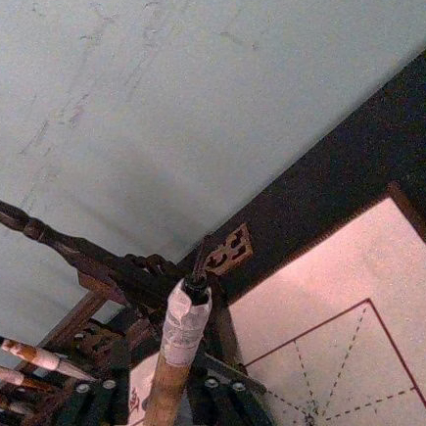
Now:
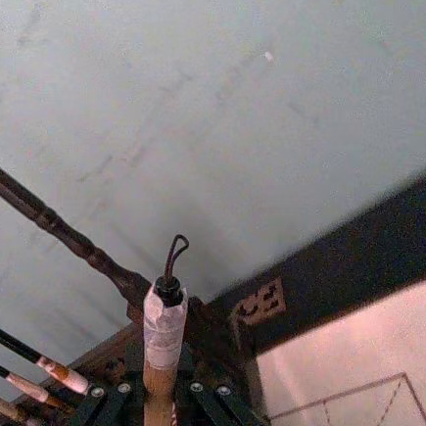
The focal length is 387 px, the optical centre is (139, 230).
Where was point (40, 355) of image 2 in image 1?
[3, 339]
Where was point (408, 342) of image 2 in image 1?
[371, 265]
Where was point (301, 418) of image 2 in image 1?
[274, 360]
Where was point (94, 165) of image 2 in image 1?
[32, 133]
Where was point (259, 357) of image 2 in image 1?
[231, 306]
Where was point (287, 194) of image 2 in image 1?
[239, 132]
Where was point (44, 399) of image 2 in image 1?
[20, 381]
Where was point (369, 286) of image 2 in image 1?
[331, 214]
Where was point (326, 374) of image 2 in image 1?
[295, 312]
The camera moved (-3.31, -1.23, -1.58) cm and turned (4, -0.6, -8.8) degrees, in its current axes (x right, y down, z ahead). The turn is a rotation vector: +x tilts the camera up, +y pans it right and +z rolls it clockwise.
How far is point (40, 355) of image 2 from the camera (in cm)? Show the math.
Match in image 1: (3, 339)
Lens distortion: small
With the camera's turn undone = (3, 339) rotated by (-4, 0.6, 8.8) degrees = (-13, 346)
Parallax in x = -13 - 40 = -53 px
Pixels from centre = -13 - 139 = -152 px
Depth = (focal length · move right - pixels from centre · move ahead) / parallax = (387 · (-3.31) - (-152) · (-1.58)) / (-53) = (-1280.97 - 240.16) / (-53) = -1521.13 / (-53) = 28.7 cm
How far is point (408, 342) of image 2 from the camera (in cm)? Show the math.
Match in image 1: (371, 265)
Lens distortion: small
With the camera's turn undone = (371, 265) rotated by (-4, 0.6, 8.8) degrees = (369, 329)
Parallax in x = 369 - 408 = -39 px
Pixels from centre = 369 - 139 = 230 px
Depth = (focal length · move right - pixels from centre · move ahead) / parallax = (387 · (-3.31) - 230 · (-1.58)) / (-39) = (-1280.97 - (-363.4)) / (-39) = -917.57 / (-39) = 23.5 cm
